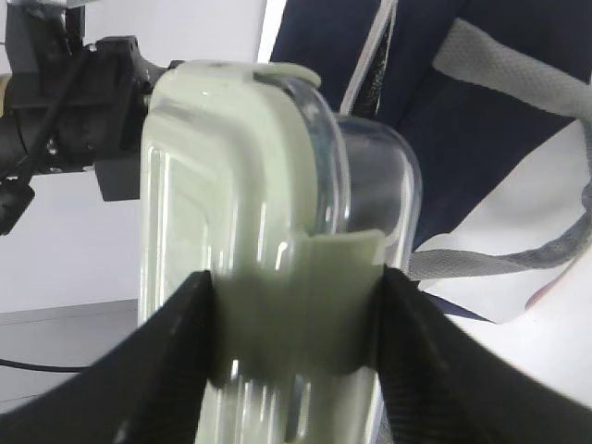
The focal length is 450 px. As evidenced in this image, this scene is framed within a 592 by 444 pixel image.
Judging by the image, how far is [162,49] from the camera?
2.143ft

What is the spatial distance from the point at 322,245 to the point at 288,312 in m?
0.017

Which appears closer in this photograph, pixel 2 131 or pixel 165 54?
pixel 2 131

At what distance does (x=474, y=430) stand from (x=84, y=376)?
5.9cm

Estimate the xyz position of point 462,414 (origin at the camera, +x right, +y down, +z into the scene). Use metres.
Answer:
(0.023, 0.030, 0.064)

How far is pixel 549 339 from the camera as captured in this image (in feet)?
1.149

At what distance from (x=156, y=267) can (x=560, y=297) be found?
12.31 inches

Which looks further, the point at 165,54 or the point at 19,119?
the point at 165,54

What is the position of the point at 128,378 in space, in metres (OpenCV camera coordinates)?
(-0.027, 0.027, 0.072)

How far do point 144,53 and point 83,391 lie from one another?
0.651 meters

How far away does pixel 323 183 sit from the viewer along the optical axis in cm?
9.9

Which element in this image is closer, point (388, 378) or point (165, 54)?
point (388, 378)

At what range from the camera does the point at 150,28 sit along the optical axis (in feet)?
2.081

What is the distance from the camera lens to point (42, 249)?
2.507 feet

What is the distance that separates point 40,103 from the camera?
26.1 centimetres

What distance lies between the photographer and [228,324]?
0.108 meters

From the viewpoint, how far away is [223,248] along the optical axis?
0.107m
